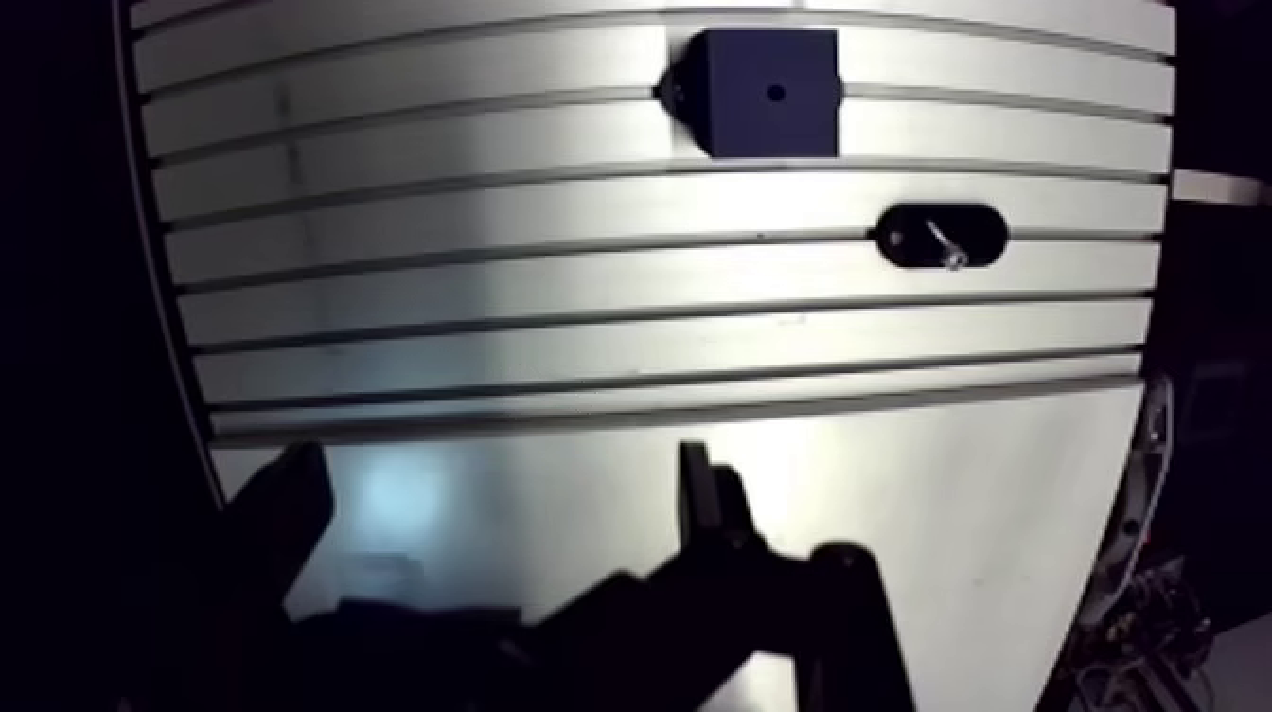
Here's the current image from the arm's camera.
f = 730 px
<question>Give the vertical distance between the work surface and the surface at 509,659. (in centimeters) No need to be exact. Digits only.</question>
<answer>40</answer>
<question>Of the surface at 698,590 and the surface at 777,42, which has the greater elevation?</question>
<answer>surface at 698,590</answer>
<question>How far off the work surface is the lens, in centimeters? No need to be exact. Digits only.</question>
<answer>47</answer>
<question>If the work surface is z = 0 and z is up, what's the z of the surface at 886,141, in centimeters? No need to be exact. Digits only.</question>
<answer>0</answer>
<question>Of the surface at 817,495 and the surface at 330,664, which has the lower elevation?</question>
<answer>surface at 817,495</answer>
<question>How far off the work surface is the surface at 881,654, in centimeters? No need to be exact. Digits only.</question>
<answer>40</answer>
